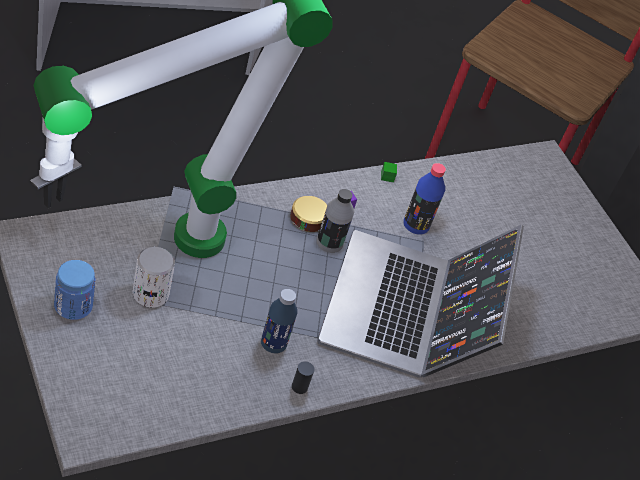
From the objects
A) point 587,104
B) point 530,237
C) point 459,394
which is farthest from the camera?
point 587,104

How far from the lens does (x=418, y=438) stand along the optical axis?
10.269 ft

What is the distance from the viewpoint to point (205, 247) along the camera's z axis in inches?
96.25

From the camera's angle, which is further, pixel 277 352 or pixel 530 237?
pixel 530 237

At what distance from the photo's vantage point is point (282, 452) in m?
3.012

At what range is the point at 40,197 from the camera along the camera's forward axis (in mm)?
3415

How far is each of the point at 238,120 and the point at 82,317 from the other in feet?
1.621

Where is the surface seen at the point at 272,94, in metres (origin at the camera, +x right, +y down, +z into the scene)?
(-0.089, -0.273, 2.197)

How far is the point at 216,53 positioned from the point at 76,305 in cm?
57.1

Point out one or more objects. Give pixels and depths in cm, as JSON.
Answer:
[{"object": "bottle", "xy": [425, 201], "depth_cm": 257.5}, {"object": "laptop", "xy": [420, 303], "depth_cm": 249.7}]

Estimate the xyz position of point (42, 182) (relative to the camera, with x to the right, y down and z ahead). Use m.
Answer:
(-0.515, -0.107, 2.169)

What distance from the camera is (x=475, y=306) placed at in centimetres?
239.0

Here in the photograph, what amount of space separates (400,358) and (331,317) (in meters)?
0.166

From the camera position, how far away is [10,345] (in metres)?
3.055

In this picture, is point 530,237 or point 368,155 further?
point 368,155

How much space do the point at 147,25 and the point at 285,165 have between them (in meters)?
0.769

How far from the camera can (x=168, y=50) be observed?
205.8cm

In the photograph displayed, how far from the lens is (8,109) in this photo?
11.899 ft
